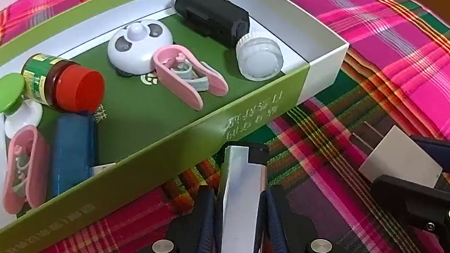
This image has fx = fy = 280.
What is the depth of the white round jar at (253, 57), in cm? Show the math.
Real span: about 2.7 cm
Edges: (237, 61), (281, 51)
Apparent span = sqrt((281 - 237)^2 + (61 - 51)^2) = 45 px
Distance = focal length * real span / apparent span = 280 * 2.7 / 45 = 16.8 cm
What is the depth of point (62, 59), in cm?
13.9
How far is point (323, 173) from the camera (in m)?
0.138
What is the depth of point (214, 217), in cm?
11.1
